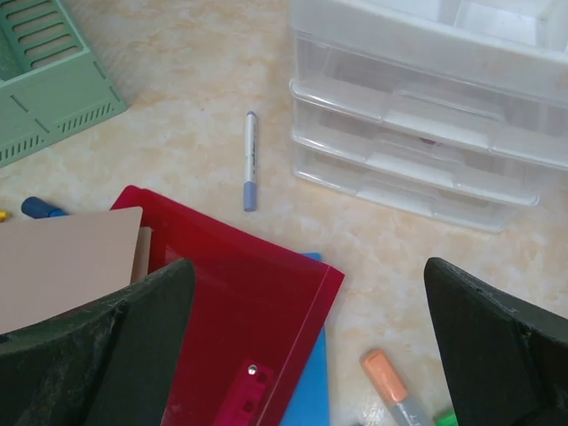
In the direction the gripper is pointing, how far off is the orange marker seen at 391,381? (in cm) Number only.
2.4
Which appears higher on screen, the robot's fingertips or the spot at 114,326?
The robot's fingertips.
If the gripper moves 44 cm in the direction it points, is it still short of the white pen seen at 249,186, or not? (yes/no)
No.
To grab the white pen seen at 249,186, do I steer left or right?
left
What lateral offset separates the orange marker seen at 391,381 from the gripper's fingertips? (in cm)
6.6 right
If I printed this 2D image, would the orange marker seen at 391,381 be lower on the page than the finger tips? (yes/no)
Yes.
